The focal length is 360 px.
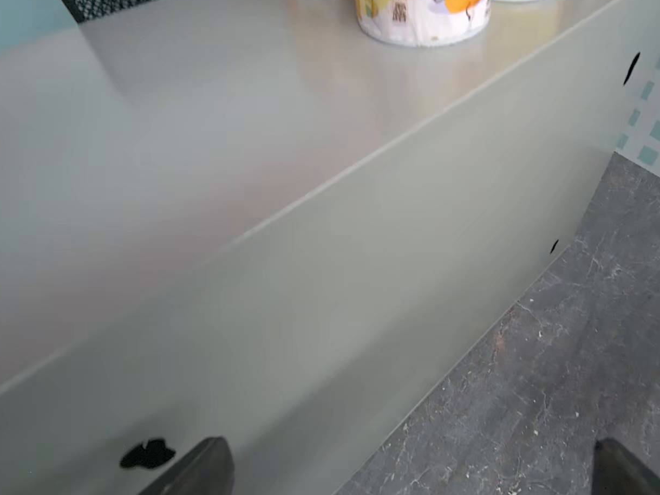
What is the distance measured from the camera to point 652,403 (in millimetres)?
343

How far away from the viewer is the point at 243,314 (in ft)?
0.475

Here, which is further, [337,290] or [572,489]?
[572,489]

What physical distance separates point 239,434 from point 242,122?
13.8cm

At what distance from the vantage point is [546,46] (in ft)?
0.543

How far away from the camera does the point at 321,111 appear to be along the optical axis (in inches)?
6.26

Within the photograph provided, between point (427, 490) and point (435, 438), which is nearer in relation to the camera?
point (427, 490)

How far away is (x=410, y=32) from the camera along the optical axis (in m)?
0.178

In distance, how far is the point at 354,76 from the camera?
0.564ft

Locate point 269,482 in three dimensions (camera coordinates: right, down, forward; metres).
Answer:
(-0.037, 0.144, 0.250)

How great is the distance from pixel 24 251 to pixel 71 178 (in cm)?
3.2

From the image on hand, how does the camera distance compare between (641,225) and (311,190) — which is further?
(641,225)

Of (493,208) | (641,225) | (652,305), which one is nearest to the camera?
(493,208)

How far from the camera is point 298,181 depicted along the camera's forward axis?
0.445 ft

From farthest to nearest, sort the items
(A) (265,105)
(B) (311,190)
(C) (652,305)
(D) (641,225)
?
(D) (641,225)
(C) (652,305)
(A) (265,105)
(B) (311,190)

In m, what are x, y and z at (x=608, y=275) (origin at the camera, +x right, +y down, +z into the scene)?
(0.391, 0.036, 0.442)

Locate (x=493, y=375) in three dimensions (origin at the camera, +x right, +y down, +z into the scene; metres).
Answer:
(0.197, 0.144, 0.405)

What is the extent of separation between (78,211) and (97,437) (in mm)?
70

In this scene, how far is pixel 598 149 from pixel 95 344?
394mm

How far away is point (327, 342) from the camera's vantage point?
0.635ft

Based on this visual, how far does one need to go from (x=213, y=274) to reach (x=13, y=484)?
78mm

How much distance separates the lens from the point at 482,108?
0.528 ft

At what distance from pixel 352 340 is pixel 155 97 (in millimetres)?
147
